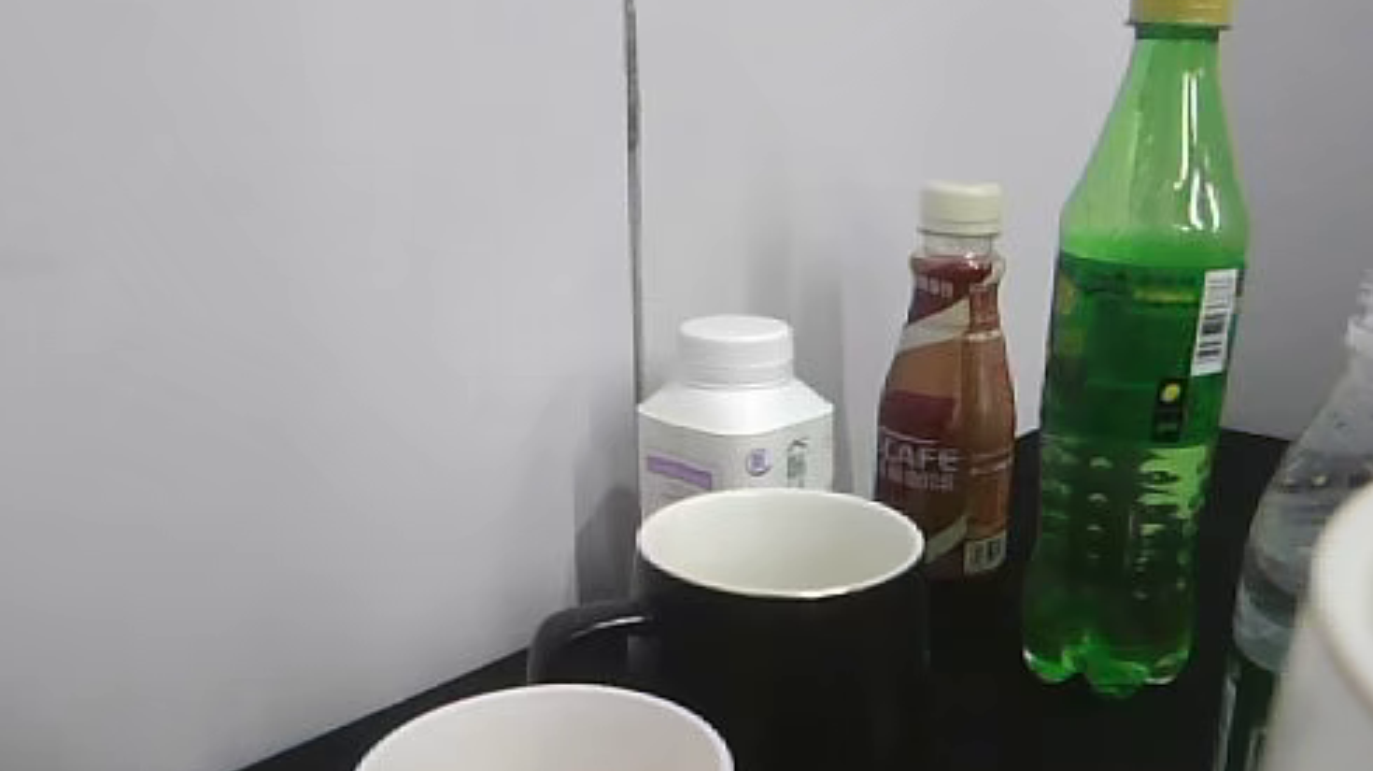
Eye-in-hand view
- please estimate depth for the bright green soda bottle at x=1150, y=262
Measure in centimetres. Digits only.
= 43.4
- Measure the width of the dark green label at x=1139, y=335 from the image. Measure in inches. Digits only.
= 2.2
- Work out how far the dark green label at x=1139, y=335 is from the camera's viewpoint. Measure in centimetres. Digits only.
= 44.0
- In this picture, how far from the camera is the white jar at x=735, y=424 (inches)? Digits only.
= 18.0
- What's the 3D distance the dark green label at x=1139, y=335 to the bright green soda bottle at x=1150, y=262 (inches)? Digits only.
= 0.9
